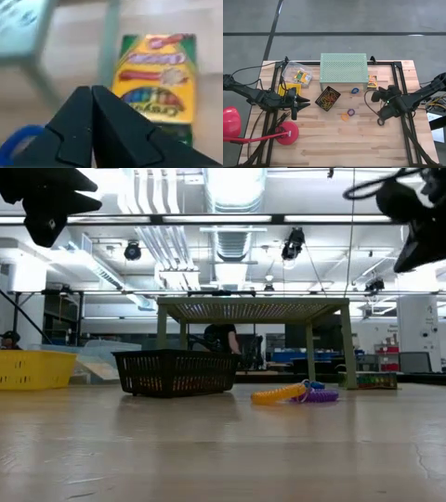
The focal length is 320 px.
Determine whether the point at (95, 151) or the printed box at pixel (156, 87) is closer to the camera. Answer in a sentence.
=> Of the point at (95, 151) and the printed box at pixel (156, 87), nearest the camera position is the point at (95, 151).
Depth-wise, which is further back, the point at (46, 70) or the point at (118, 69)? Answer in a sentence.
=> Given the point at (46, 70) and the point at (118, 69), the farther one from the lens is the point at (46, 70).
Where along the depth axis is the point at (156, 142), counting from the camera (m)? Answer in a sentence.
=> Looking through the camera, the point at (156, 142) is about 0.072 m away.
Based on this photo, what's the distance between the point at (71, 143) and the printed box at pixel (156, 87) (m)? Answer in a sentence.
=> The distance of the point at (71, 143) from the printed box at pixel (156, 87) is about 0.240 m.
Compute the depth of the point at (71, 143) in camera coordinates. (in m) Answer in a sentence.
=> The point at (71, 143) lies at roughly 0.069 m from the camera.
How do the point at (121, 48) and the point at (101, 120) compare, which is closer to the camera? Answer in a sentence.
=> Comparing the point at (121, 48) and the point at (101, 120), the smaller distance from the camera belongs to the point at (101, 120).
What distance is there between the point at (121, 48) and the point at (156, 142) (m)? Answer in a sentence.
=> The point at (156, 142) lies at a distance from the point at (121, 48) of about 0.275 m.
